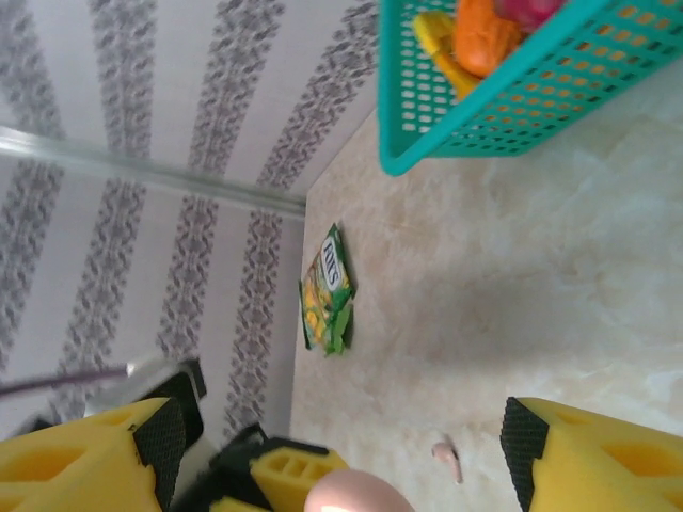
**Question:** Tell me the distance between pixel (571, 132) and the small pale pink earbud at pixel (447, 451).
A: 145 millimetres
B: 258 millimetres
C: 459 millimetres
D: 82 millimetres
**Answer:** B

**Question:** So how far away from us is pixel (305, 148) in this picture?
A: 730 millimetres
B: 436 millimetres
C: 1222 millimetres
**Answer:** A

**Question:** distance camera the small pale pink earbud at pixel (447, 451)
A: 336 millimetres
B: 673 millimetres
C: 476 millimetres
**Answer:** A

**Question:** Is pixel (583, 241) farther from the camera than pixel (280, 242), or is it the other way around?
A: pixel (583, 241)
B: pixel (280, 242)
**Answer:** B

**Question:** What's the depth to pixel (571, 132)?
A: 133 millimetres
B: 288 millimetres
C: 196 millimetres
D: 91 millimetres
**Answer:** B

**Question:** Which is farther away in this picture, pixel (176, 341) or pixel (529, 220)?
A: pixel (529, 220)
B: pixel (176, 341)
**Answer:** B

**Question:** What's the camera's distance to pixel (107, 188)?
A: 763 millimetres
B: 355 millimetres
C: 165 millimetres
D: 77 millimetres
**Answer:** A

